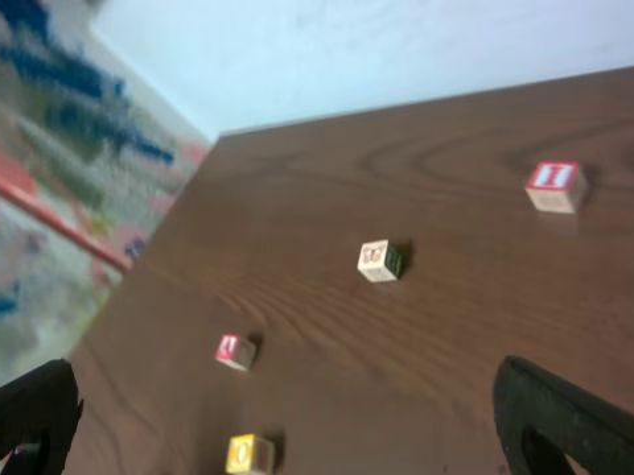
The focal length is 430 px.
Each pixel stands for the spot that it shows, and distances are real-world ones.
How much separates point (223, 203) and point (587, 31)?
0.562 m

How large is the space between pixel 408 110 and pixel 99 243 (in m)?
0.846

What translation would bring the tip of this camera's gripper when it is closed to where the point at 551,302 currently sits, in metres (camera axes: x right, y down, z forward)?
(0.180, 0.014, 0.235)

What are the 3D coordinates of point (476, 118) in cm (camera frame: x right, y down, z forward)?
(17.5, -13.3, 49.1)

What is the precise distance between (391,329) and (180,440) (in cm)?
28.7

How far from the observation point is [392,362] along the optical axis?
0.380 m

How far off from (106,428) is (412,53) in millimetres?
669

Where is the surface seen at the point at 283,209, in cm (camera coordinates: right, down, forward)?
(-5.1, -4.2, 63.2)

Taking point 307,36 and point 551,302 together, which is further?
point 307,36

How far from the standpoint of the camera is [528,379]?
8.7cm

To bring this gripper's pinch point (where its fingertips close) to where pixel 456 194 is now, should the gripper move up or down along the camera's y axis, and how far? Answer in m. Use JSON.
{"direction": "up", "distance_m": 0.078}

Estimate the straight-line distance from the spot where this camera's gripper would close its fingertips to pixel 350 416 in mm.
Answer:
307

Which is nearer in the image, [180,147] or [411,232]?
[411,232]

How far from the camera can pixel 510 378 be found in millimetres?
93

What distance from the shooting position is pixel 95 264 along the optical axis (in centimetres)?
105.2

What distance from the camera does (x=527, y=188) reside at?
363 millimetres

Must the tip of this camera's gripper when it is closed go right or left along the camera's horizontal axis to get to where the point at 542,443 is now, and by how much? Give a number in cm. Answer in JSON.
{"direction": "right", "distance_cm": 5.2}

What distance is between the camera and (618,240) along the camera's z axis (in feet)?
1.070

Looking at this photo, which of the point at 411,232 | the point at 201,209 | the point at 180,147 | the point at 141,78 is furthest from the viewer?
the point at 180,147

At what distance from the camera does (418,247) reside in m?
0.437

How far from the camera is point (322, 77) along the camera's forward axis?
2.233ft

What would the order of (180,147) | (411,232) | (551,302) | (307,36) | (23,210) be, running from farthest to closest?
1. (180,147)
2. (23,210)
3. (307,36)
4. (411,232)
5. (551,302)

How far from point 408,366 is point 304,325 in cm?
13.7

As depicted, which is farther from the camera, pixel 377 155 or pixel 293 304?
pixel 377 155

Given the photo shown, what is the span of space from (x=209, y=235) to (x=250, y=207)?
0.098 metres

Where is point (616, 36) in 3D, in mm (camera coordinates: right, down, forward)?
(273, -185, 416)

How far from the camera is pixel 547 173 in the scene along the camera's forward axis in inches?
14.10
